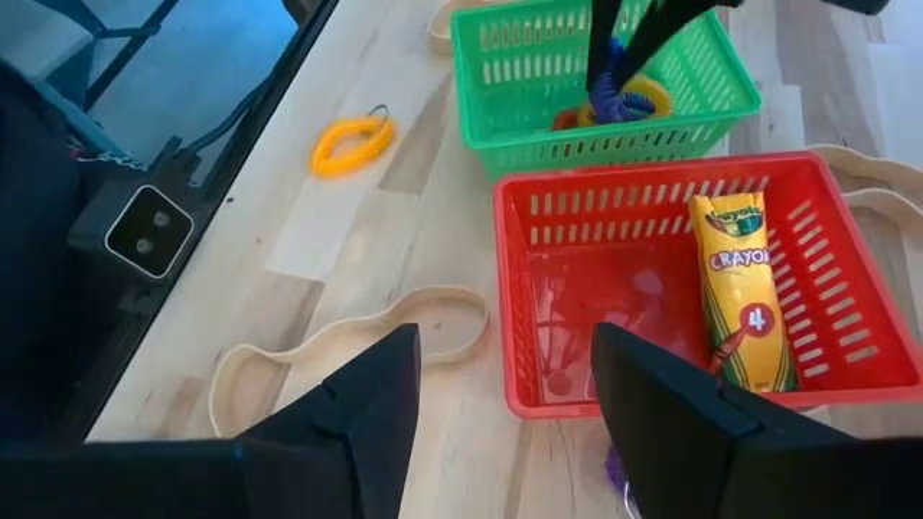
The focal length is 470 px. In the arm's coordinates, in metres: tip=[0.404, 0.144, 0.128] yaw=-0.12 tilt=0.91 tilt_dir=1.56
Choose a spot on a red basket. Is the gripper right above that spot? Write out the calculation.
Red basket: pixel (597, 257)
Going straight down, the gripper lands at: (528, 412)
Error right in the image ≈ 0.043 m
Error up in the image ≈ 0.095 m
Image right, in the arm's axes = (cos(yaw), sin(yaw)) = (cos(-0.12), sin(-0.12)) = (0.993, -0.120)
Image up, in the arm's axes = (-sin(yaw), cos(yaw)) = (0.120, 0.993)
Move = error right * image right + error up * image up = 0.043 * (0.993, -0.120) + 0.095 * (0.120, 0.993) = (0.054, 0.089) m
New position = tip + move = (0.404, 0.144) + (0.054, 0.089) = (0.458, 0.233) m
Distance to move = sqrt(0.054^2 + 0.089^2) = 0.104 m
Lined up (within 0.02 m)? 0.104 >= 0.02, so no
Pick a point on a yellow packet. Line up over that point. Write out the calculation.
Yellow packet: pixel (752, 359)
Going straight down, the gripper lands at: (528, 412)
Error right in the image ≈ 0.100 m
Error up in the image ≈ 0.027 m
Image right, in the arm's axes = (cos(yaw), sin(yaw)) = (cos(-0.12), sin(-0.12)) = (0.993, -0.120)
Image up, in the arm's axes = (-sin(yaw), cos(yaw)) = (0.120, 0.993)
Move = error right * image right + error up * image up = 0.100 * (0.993, -0.120) + 0.027 * (0.120, 0.993) = (0.103, 0.015) m
New position = tip + move = (0.404, 0.144) + (0.103, 0.015) = (0.507, 0.159) m
Distance to move = sqrt(0.103^2 + 0.015^2) = 0.104 m
Lined up to begin with (within 0.02 m)? 0.104 >= 0.02, so no
